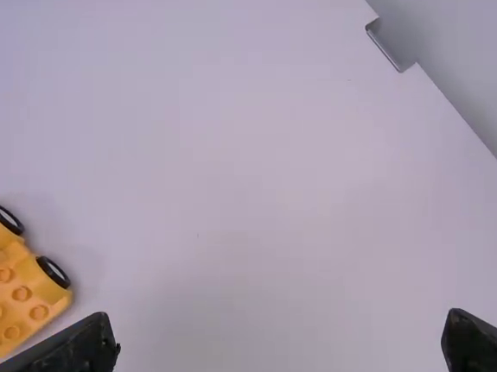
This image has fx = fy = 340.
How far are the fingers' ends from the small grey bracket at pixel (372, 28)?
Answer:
Around 37.9 cm.
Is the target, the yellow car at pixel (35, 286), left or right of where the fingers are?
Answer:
Left.
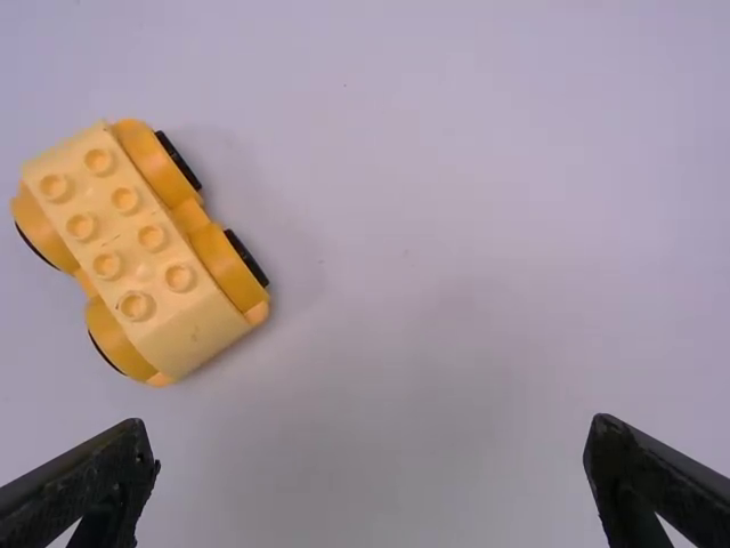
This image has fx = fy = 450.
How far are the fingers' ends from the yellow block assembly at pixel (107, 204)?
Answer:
Around 11.5 cm.
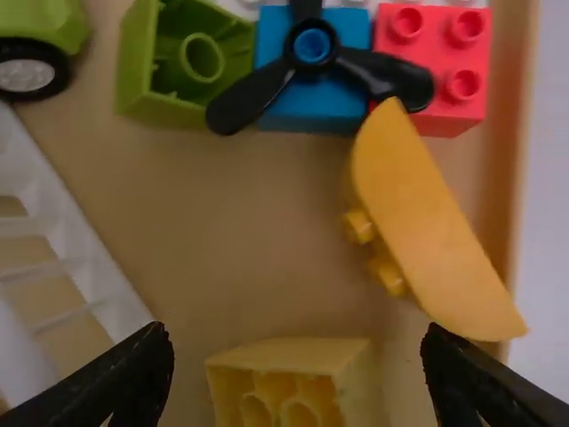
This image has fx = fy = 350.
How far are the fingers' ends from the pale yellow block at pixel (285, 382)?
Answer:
Around 1.0 cm.
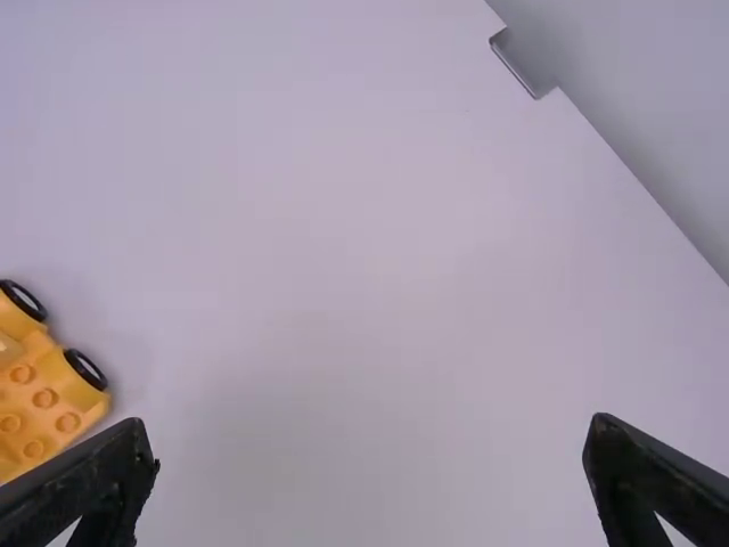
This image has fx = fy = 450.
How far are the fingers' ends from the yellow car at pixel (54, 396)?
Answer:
Around 19.1 cm.
